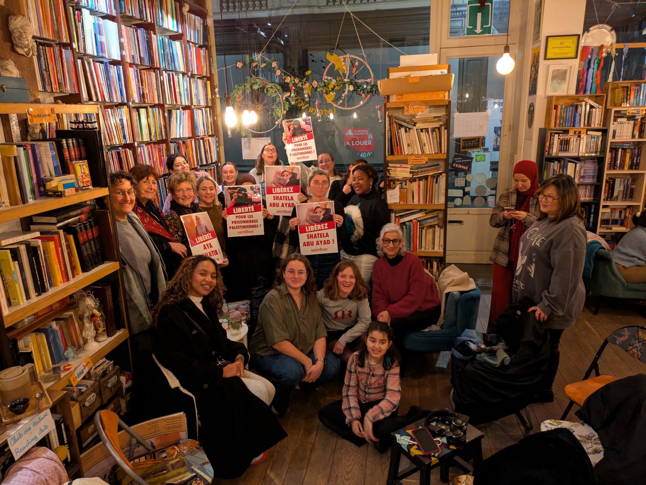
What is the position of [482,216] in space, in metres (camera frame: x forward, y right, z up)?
(6.12, 2.15, 0.35)

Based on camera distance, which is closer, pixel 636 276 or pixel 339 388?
pixel 339 388

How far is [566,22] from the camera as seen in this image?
16.5 feet

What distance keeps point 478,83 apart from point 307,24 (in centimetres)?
237

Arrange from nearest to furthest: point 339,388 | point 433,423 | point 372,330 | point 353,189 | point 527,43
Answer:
point 433,423 → point 372,330 → point 339,388 → point 353,189 → point 527,43

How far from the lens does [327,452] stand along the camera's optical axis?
2.83 meters

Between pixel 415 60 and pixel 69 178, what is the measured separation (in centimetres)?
328

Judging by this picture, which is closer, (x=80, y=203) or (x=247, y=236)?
(x=80, y=203)

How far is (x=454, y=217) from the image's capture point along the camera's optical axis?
20.4 feet

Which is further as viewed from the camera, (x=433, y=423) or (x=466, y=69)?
(x=466, y=69)

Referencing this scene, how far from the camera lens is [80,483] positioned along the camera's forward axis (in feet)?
5.10

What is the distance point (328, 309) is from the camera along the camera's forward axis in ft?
11.4

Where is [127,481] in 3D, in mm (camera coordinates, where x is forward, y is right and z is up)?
(2111, -908, -1113)

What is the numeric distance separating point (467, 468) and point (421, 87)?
3048mm

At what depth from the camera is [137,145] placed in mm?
4555

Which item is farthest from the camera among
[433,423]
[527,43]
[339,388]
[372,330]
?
[527,43]

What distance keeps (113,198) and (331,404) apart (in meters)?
1.95

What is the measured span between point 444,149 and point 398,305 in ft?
5.24

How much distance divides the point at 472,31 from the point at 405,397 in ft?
15.3

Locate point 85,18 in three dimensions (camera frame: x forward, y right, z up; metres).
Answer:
(3.71, -1.94, 1.84)

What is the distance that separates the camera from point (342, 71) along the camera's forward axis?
233 inches

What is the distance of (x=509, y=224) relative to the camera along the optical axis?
4.11 metres

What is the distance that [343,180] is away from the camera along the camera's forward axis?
4.66 metres
